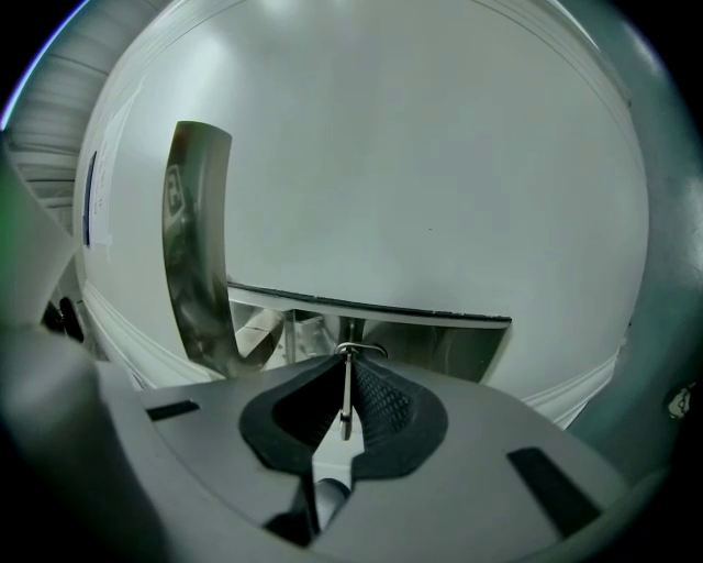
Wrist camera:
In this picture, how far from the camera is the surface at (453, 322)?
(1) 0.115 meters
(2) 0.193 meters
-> 1
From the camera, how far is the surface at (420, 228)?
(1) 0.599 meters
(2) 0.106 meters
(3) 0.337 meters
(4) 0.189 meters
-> 2
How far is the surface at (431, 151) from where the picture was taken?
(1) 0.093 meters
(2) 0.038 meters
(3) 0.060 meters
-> 1
